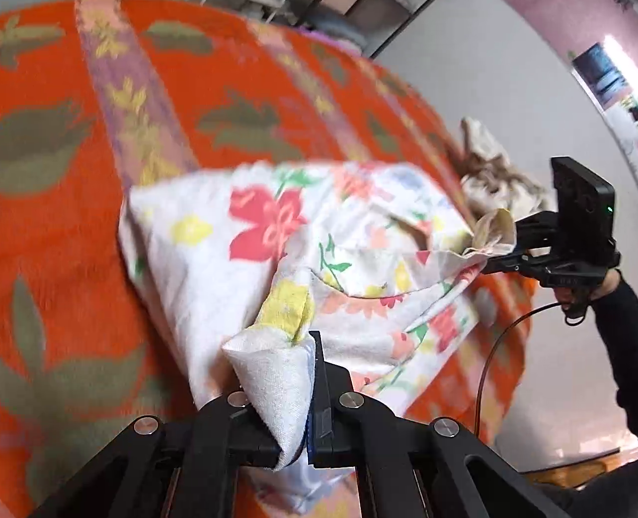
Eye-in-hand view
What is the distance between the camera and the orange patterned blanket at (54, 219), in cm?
11.7 cm
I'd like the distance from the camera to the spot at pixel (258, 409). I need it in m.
0.074 m
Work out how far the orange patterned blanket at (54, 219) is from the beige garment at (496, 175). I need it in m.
0.671 m
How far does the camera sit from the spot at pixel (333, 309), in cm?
16.3 cm
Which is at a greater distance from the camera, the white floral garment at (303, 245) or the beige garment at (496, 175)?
the beige garment
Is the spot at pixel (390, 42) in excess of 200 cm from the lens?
nope
